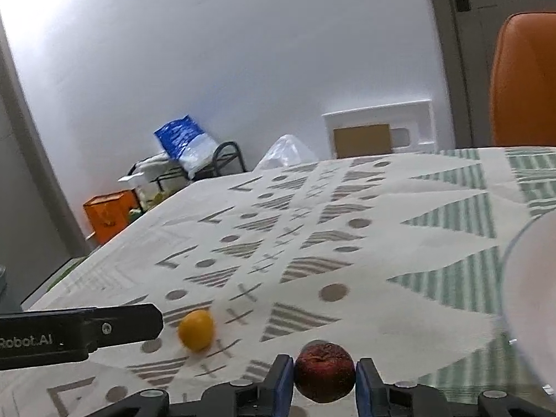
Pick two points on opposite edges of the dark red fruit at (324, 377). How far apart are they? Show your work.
True size ~ 2.0 cm
Edges: (322, 403), (327, 342)
Size in the image = sqrt((327 - 322)**2 + (403 - 342)**2) = 61 px
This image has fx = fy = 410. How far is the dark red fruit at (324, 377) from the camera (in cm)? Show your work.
Depth = focal length * true size / size in the image = 410 * 2.0 / 61 = 13.4 cm
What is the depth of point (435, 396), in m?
0.092
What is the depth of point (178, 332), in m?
0.254
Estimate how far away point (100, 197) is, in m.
2.318
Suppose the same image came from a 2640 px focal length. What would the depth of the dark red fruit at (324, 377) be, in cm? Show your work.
Depth = focal length * true size / size in the image = 2640 * 2.0 / 61 = 86.6 cm
